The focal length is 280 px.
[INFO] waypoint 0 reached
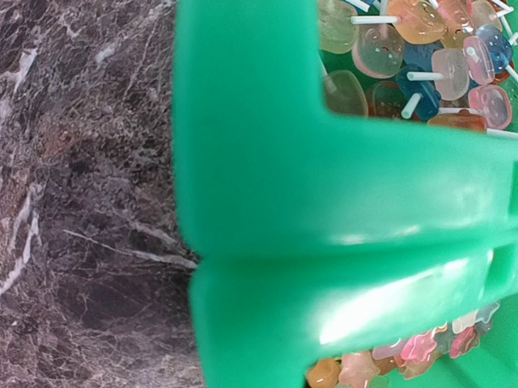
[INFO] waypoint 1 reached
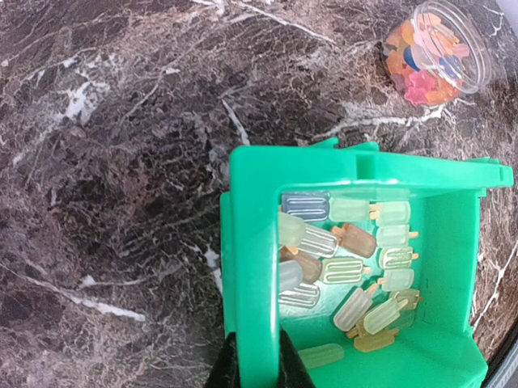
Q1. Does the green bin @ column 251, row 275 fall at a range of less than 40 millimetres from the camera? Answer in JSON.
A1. {"value": false}

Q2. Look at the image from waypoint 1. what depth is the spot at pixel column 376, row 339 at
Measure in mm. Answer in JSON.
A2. {"value_mm": 150}

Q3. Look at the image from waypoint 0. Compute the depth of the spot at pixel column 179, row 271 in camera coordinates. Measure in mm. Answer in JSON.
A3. {"value_mm": 103}

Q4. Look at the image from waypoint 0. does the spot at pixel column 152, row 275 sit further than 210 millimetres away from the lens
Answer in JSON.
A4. {"value": false}

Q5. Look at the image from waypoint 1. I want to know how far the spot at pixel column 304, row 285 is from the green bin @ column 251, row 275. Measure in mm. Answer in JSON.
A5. {"value_mm": 92}

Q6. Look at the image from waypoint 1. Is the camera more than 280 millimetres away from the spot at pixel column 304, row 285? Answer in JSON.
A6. {"value": false}

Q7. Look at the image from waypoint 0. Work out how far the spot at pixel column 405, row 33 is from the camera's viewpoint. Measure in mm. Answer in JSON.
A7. {"value_mm": 87}

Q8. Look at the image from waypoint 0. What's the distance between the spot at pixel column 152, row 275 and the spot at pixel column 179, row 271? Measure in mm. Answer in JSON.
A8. {"value_mm": 11}

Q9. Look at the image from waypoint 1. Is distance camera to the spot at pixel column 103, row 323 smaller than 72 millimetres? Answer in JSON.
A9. {"value": false}

